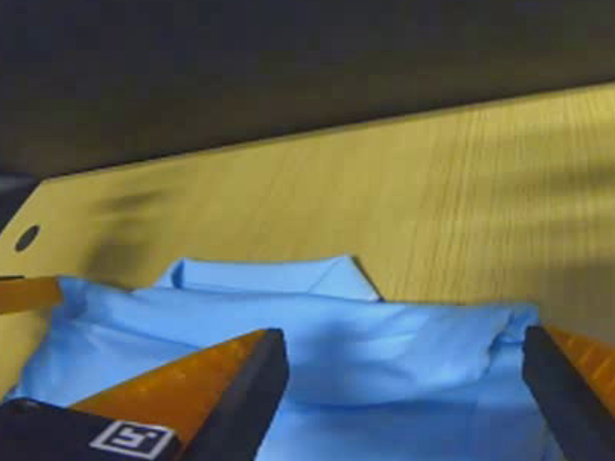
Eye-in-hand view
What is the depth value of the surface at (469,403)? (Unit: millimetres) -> 174
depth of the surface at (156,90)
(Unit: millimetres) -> 308
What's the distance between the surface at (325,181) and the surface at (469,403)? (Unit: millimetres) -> 189
